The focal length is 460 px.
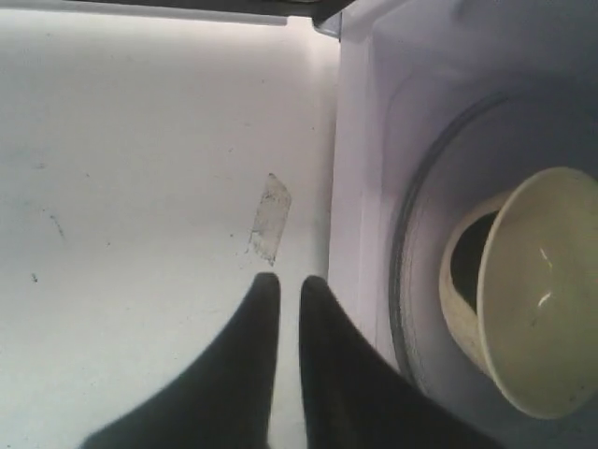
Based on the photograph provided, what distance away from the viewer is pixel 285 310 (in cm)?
27.6

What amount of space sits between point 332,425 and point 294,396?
194mm

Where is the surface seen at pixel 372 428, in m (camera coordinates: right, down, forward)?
(0.010, 0.030, 0.063)

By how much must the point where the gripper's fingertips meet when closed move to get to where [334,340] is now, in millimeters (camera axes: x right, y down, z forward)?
(8, -5, -28)

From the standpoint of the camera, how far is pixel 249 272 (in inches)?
10.51

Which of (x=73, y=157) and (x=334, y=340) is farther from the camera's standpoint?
(x=73, y=157)

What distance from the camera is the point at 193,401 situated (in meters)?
0.069

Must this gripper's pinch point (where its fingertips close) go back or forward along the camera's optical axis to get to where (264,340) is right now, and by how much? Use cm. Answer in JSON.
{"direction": "back", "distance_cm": 2.6}

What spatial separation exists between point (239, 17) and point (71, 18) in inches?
3.73

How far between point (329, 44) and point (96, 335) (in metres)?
0.228

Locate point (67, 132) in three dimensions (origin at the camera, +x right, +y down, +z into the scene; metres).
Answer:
(-0.113, -0.035, 0.229)

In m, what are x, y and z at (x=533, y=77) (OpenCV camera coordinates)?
(0.156, -0.084, 0.309)

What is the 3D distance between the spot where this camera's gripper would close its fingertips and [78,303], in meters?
0.147

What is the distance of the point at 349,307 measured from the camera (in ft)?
0.853

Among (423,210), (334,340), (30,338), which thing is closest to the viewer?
(334,340)

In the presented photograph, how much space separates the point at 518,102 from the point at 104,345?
0.949ft

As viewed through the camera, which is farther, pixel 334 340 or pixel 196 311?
pixel 196 311

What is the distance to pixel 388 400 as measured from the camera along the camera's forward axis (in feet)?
0.234

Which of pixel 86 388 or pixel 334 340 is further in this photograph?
pixel 86 388

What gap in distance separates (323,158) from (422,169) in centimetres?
6.3

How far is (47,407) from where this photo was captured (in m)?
0.211

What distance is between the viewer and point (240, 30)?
283mm

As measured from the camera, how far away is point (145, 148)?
246 millimetres

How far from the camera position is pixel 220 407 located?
67 mm

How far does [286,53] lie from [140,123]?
0.107m

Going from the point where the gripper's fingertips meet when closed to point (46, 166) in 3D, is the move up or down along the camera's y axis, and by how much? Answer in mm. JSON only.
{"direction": "up", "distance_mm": 50}

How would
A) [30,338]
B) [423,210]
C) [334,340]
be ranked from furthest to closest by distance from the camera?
[423,210]
[30,338]
[334,340]
